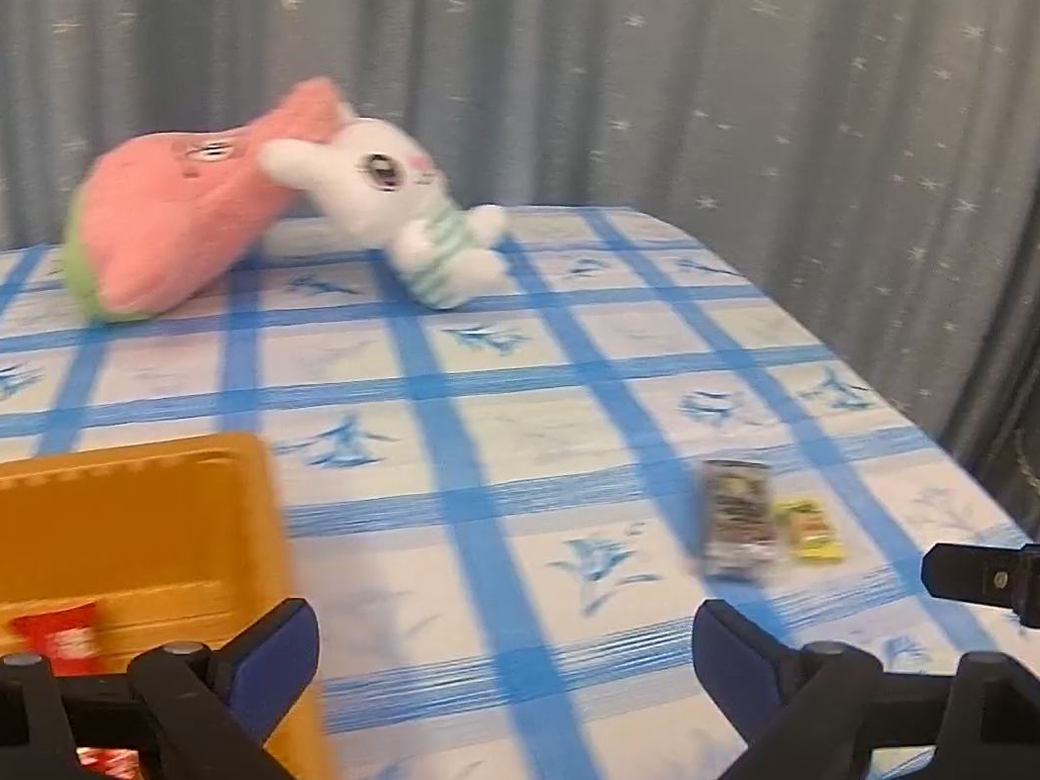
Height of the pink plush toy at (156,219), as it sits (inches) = 5.9
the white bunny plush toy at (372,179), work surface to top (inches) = 5.0
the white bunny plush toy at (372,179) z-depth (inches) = 18.9
